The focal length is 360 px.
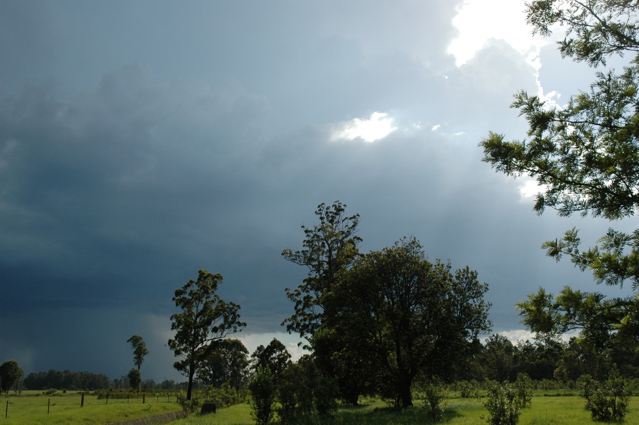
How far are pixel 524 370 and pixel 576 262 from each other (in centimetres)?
8507

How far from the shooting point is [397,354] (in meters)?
24.0

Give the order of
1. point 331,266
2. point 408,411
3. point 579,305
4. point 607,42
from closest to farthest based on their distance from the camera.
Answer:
point 579,305 → point 607,42 → point 408,411 → point 331,266

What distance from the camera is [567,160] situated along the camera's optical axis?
6.24m

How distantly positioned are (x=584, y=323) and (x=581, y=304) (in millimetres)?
287

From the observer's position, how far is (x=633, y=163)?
17.2 feet

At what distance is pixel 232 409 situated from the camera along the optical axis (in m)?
34.5

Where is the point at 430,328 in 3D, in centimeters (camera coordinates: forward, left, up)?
(2428, -758, -794)

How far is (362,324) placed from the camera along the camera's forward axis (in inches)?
928

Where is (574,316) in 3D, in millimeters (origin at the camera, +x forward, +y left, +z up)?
(5172, -3705, -1506)

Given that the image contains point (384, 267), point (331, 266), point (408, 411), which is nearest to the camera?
point (408, 411)

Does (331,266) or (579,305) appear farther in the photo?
(331,266)

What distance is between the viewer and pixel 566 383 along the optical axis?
56.3m

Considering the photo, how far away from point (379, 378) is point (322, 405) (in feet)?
25.8

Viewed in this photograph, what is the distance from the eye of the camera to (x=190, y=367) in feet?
152

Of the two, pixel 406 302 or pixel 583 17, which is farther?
pixel 406 302

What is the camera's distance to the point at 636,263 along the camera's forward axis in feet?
16.2

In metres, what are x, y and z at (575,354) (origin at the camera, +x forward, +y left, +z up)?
(55.03, -39.59, -21.96)

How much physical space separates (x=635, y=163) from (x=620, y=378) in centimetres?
1656

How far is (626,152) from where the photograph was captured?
5309 millimetres

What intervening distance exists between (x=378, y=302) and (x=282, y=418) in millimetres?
10334

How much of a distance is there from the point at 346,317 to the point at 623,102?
2070cm
